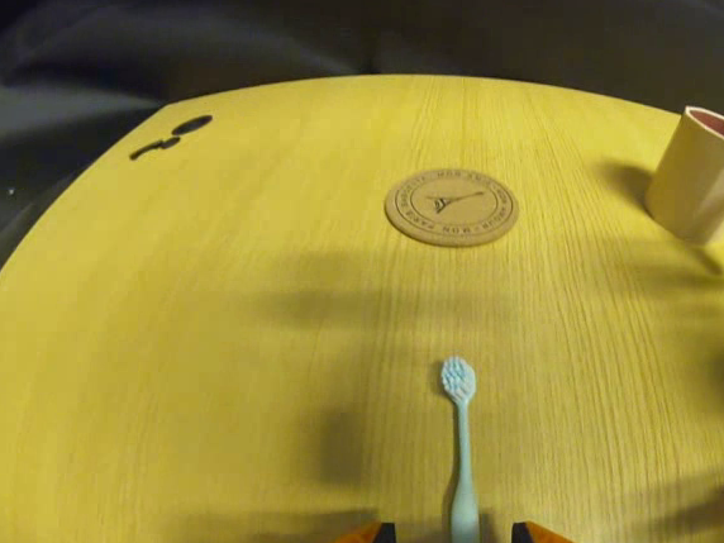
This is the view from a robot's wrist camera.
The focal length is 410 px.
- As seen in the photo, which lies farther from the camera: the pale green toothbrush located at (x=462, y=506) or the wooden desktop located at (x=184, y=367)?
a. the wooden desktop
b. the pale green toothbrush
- a. the wooden desktop
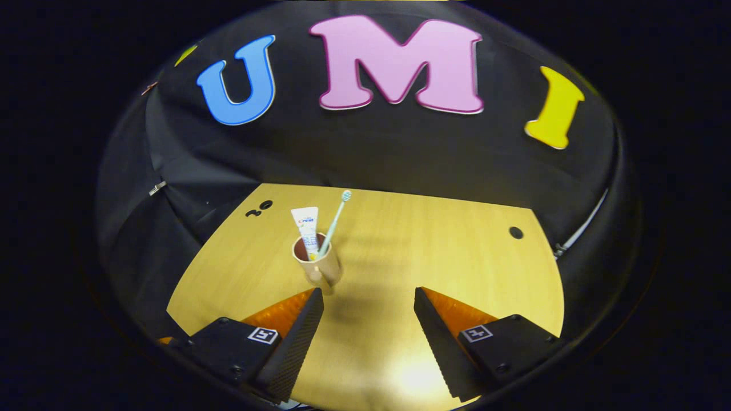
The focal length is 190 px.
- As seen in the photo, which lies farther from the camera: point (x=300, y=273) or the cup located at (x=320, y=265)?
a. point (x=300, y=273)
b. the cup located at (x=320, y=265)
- a. point (x=300, y=273)
